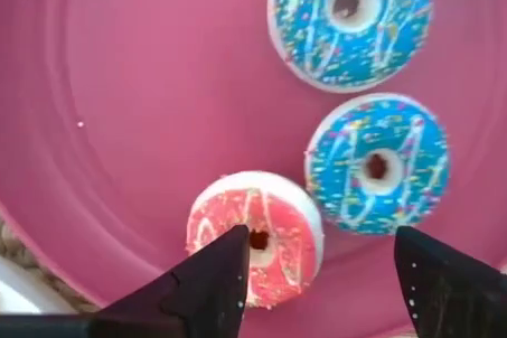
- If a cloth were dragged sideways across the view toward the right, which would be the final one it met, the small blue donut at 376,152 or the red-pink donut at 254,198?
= the small blue donut
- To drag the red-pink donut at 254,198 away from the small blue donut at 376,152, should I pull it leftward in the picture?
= yes
